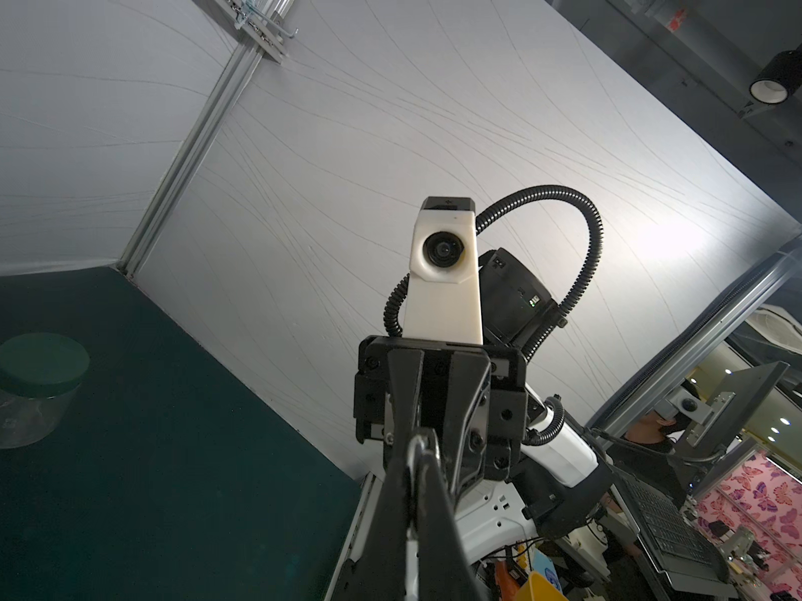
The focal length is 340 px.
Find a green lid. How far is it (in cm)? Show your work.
Position in the image: (39, 364)
Edge pixels: (39, 332), (39, 396)
Apparent span = 396 - 332 = 64 px
Real span ≈ 7.8 cm
Distance = focal length * real span / apparent span = 340 * 7.8 / 64 = 41.4 cm
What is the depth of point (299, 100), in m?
0.707
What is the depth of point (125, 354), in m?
0.607
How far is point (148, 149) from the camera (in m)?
0.661
